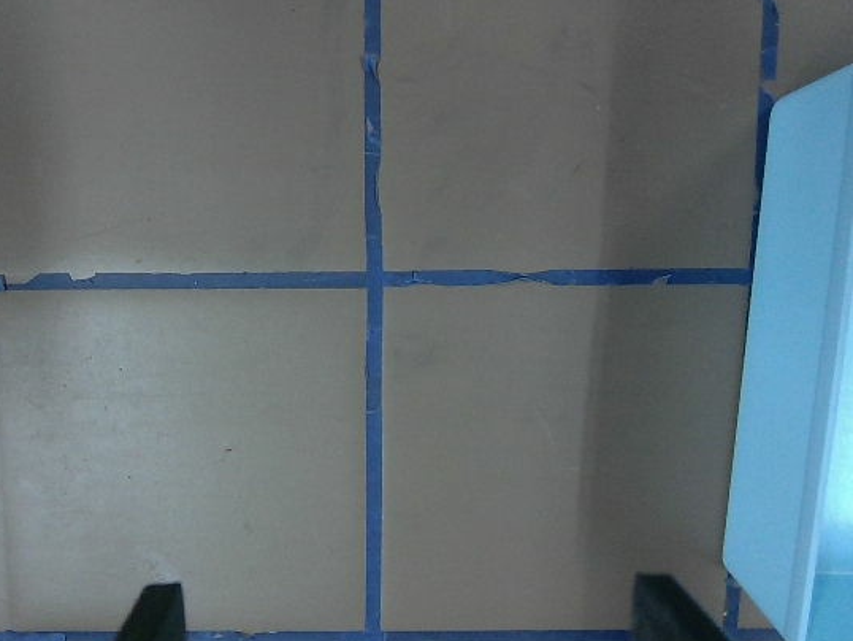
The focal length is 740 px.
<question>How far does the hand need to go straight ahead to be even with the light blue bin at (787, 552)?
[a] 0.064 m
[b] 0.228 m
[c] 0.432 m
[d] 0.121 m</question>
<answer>b</answer>
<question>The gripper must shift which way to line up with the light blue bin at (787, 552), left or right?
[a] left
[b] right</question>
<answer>b</answer>
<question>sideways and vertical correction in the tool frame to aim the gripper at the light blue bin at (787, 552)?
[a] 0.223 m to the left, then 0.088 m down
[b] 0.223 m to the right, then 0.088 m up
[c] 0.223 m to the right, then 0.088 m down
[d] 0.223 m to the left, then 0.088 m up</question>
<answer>c</answer>
